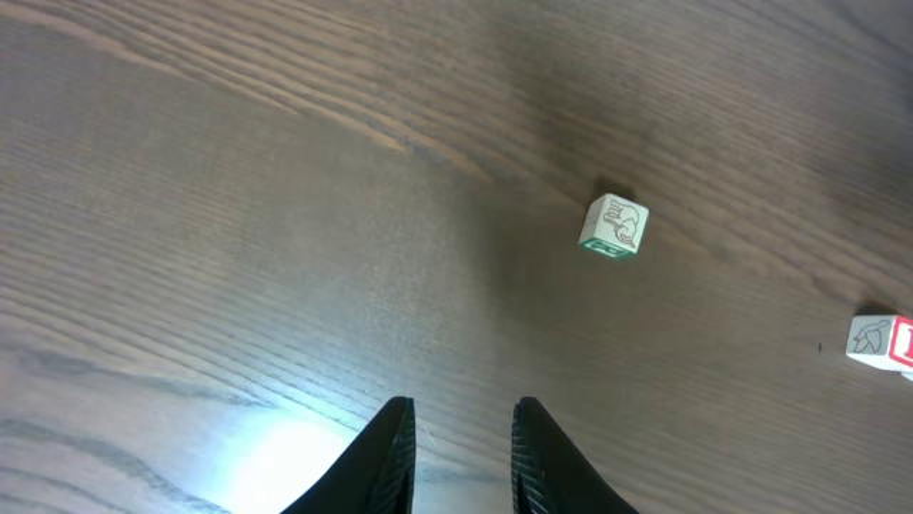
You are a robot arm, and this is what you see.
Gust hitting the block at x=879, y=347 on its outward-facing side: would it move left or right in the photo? left
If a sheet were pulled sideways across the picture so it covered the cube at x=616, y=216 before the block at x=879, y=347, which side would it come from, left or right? left
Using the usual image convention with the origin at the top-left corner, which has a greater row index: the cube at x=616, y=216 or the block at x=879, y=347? the block
